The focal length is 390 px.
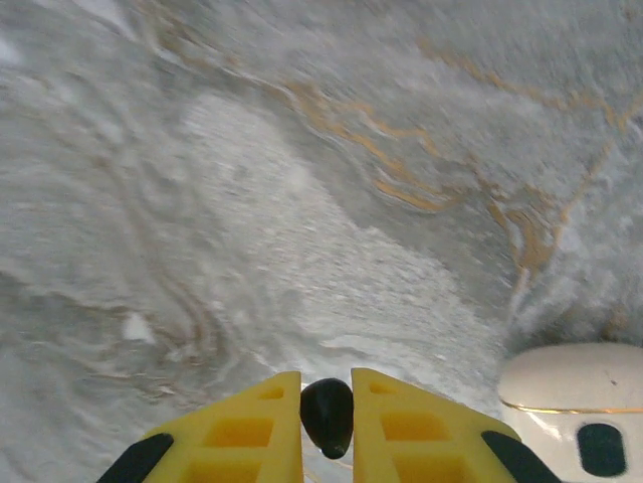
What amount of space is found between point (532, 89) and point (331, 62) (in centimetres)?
7.6

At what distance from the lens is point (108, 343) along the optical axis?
8.94 inches

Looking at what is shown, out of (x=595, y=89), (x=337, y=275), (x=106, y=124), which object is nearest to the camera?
(x=595, y=89)

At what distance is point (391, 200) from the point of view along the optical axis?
0.517 ft

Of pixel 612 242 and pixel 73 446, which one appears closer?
pixel 612 242

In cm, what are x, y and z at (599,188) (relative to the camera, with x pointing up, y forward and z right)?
(1.8, 13.2, 9.4)

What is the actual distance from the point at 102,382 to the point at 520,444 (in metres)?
0.24

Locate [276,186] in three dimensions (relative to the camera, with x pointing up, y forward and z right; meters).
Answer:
(0.024, 0.174, -0.020)

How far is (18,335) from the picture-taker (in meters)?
0.26

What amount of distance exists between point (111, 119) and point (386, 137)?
0.14m

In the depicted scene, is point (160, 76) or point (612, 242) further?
point (160, 76)

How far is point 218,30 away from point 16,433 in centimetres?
29.9

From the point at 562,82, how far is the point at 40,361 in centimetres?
31.8

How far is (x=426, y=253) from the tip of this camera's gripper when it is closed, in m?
0.08

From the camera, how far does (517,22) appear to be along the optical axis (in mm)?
133

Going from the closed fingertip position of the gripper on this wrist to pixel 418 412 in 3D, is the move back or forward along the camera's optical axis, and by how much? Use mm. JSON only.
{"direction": "back", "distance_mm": 22}

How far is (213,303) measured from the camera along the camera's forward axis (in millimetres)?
196

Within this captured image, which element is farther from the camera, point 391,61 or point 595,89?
point 391,61

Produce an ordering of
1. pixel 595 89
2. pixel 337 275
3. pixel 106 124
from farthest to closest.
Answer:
pixel 106 124 → pixel 337 275 → pixel 595 89

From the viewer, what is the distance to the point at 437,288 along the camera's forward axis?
156 millimetres

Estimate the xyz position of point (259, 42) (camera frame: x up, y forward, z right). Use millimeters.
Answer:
(85, 167, -27)

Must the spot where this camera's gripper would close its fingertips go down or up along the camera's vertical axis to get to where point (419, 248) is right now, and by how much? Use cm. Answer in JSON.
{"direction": "up", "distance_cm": 3.3}

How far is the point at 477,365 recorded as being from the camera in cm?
15.5

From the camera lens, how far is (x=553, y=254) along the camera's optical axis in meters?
0.14

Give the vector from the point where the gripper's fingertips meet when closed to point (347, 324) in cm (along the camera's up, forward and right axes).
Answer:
(-0.1, 7.9, 1.0)

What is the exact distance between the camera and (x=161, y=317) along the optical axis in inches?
8.25

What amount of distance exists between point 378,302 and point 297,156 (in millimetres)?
71
